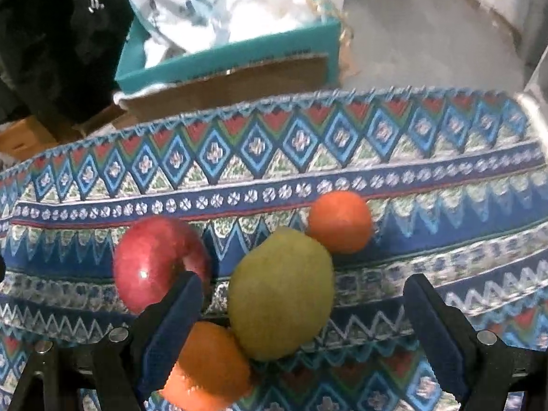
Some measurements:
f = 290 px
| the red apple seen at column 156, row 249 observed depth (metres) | 0.151 |
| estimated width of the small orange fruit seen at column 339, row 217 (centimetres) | 4.1 |
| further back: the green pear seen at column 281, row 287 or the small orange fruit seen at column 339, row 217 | small orange fruit |
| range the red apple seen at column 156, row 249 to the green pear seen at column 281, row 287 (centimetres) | 7.6 |
